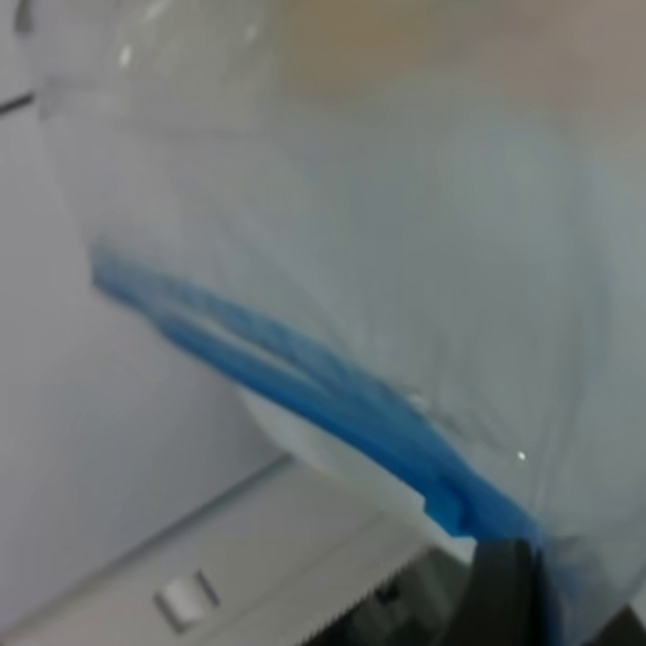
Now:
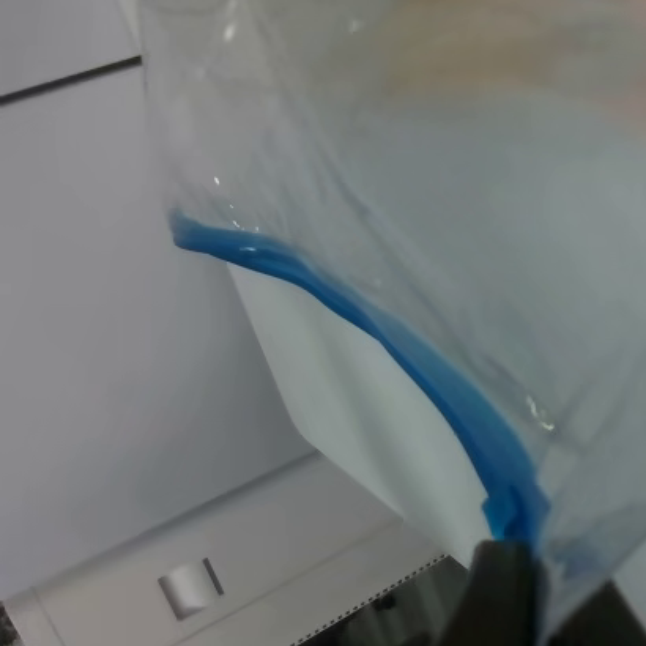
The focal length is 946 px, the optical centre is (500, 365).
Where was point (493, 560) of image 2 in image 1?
on the gripper
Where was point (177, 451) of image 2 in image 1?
[153, 468]
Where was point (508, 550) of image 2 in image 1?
on the gripper
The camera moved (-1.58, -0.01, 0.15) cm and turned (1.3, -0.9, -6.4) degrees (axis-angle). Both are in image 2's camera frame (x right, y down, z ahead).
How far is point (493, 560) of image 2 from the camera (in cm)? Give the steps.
Same point in image 1: it moves with the camera, so can't triangulate
Depth by eye ≈ 10.8 cm
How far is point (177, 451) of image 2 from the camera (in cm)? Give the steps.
Same point in image 1: (153, 468)
Lens distortion: small
Without the rotation = (153, 468) rotated by (-1.3, 0.9, 6.4) degrees = (159, 451)
Shift in x = 159 − 177 = -18 px
Pixels from centre = 159 − 500 = -341 px
Depth = (focal length × move right − pixels from centre × move ahead) / shift = (946 × (-1.58) − (-341) × 0.15) / (-18) = (-1494.68 − (-51.15)) / (-18) = -1443.53 / (-18) = 80.2 cm
